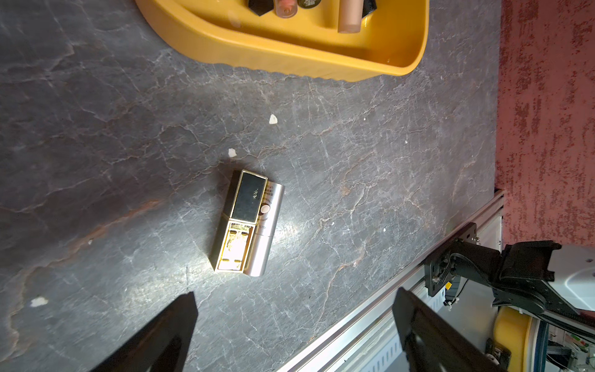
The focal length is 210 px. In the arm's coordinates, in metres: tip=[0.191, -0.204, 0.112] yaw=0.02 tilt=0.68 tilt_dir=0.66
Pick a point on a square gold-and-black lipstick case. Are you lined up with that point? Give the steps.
Square gold-and-black lipstick case: at (234, 236)
Going straight down, the gripper lands at: (238, 245)
Gap right in the image ≈ -0.003 m
Gap up in the image ≈ 0.007 m
Image right, in the arm's axes = (cos(yaw), sin(yaw)) = (cos(0.02), sin(0.02)) = (1.000, 0.020)
Image up, in the arm's axes = (-sin(yaw), cos(yaw)) = (-0.020, 1.000)
Move = gap right · image right + gap up · image up = -0.003 · (1.000, 0.020) + 0.007 · (-0.020, 1.000) = (-0.003, 0.007) m
New position = tip + move = (0.191, -0.204) + (-0.003, 0.007) = (0.188, -0.197) m
Distance to move = √((-0.003)² + 0.007²) = 0.008 m
Lined up (within 0.02 m)? 0.008 < 0.02, so yes
